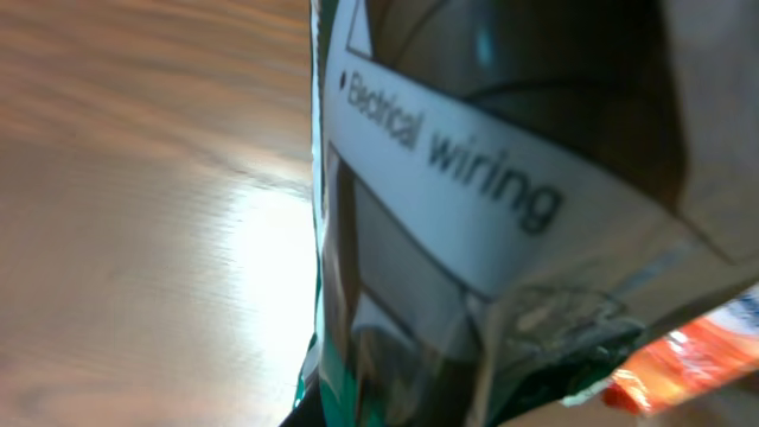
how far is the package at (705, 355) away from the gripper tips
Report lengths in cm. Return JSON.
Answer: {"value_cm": 16.1}
